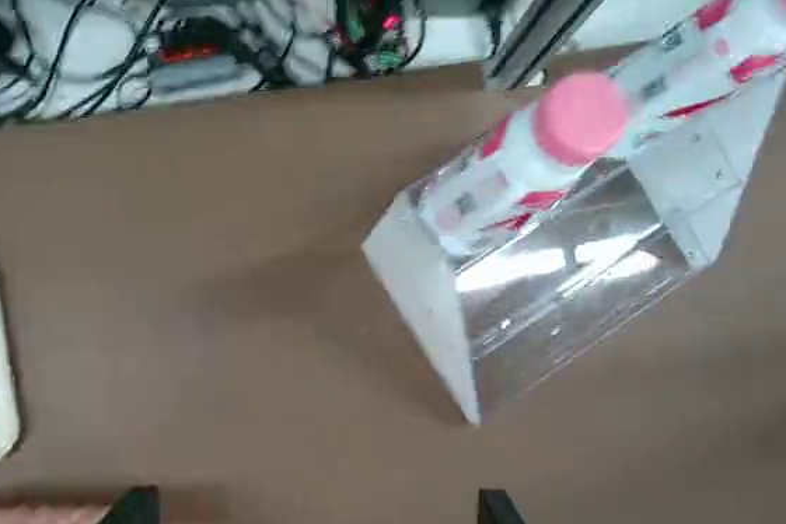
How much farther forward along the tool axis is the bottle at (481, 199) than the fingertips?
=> 17.4 cm.
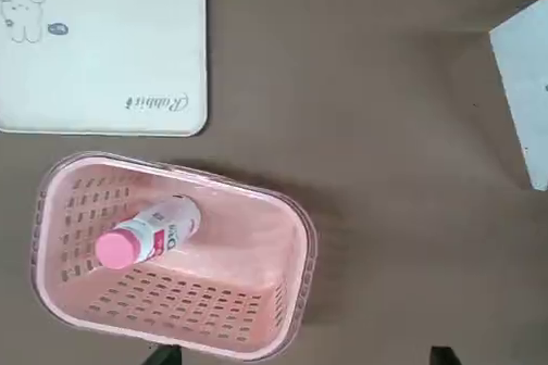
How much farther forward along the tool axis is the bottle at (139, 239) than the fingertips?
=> 27.2 cm.
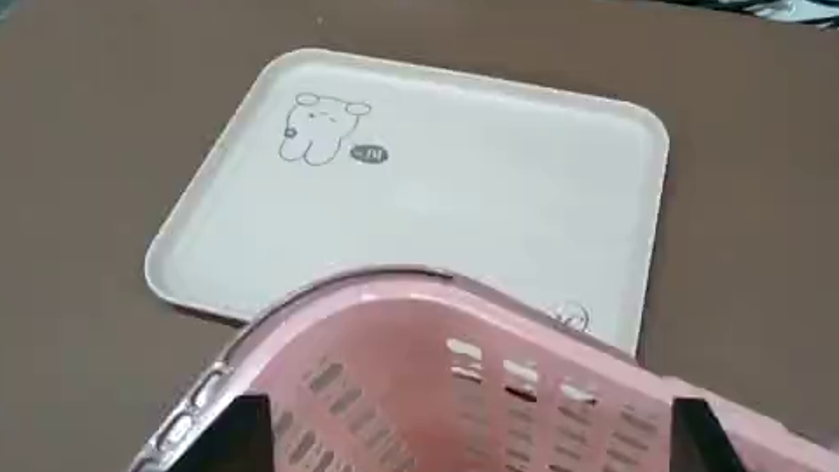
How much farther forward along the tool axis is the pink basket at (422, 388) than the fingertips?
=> 11.0 cm.
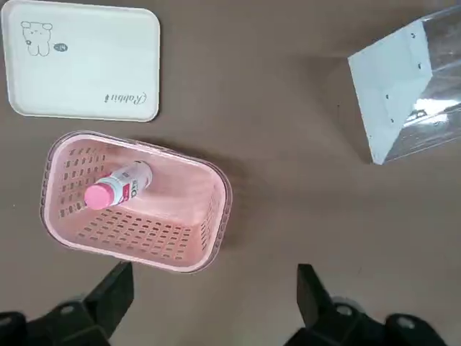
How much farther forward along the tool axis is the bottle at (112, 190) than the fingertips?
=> 26.6 cm.
